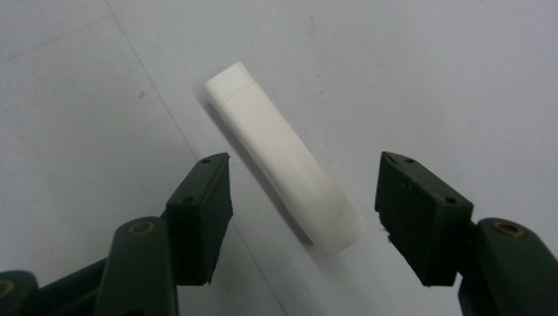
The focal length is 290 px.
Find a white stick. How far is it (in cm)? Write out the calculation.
Location: (286, 157)
Endpoints: (221, 71), (348, 246)
Size in pixels = √((348 - 221)² + (246 - 71)²) = 216 px
Actual size ≈ 9.0 cm
Depth = focal length × actual size / size in pixels = 290 × 9.0 / 216 = 12.1 cm
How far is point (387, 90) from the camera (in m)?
0.150
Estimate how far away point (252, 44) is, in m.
0.143
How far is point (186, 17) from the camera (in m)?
0.140
